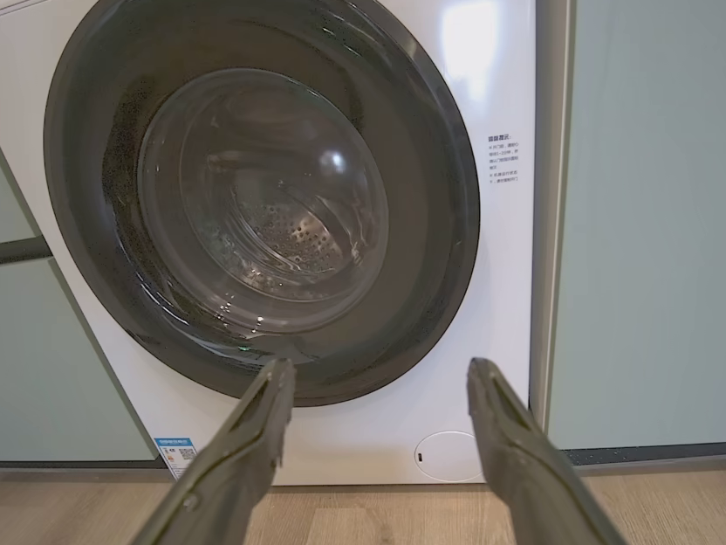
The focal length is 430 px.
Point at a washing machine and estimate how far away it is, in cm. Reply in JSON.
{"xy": [267, 137], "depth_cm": 47.8}
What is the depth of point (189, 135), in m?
0.480
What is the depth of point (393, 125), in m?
0.424
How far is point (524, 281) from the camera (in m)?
0.512
